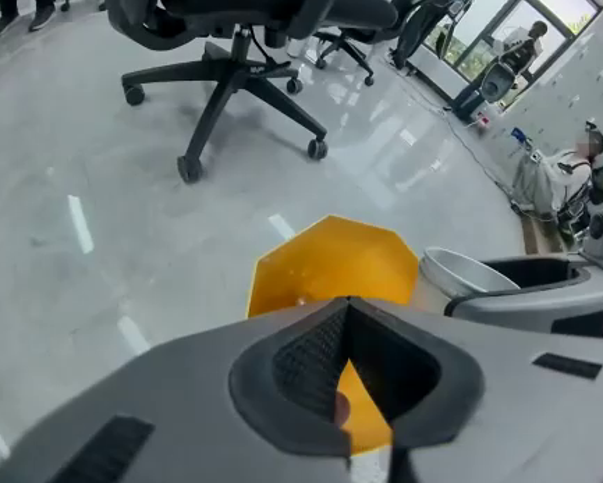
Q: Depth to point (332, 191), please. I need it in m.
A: 0.621 meters
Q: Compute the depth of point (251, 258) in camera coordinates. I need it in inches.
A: 18.5 inches
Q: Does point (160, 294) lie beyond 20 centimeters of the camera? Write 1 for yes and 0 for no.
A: 1
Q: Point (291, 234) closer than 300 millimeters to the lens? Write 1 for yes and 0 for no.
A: 0
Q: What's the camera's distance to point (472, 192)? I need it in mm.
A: 1008 millimeters
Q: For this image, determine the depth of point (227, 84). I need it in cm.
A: 44.9 centimeters
